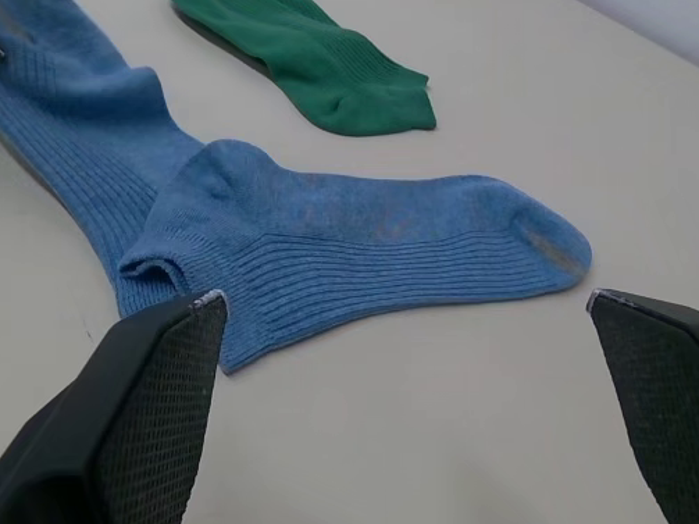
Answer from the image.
Query: Please compare the point at (353, 7) and the point at (47, 173) and say which is nearer to the camera.
[A] the point at (47, 173) [B] the point at (353, 7)
Result: A
Query: distance from camera to the point at (420, 345)?
[A] 29.6 inches [B] 8.6 inches [C] 19.6 inches [D] 13.0 inches
Result: B
Query: So how far away from us is the point at (535, 77) in this picture?
[A] 17.1 inches [B] 8.6 inches
Result: A
Query: Depth check: which is nearer the camera, the point at (335, 189) or the point at (118, 439)?
[A] the point at (335, 189) [B] the point at (118, 439)
Result: B
Query: Find the distance between the point at (353, 7) and the point at (535, 77).
[A] 3.8 inches [B] 10.7 inches [C] 17.9 inches [D] 6.4 inches
Result: D
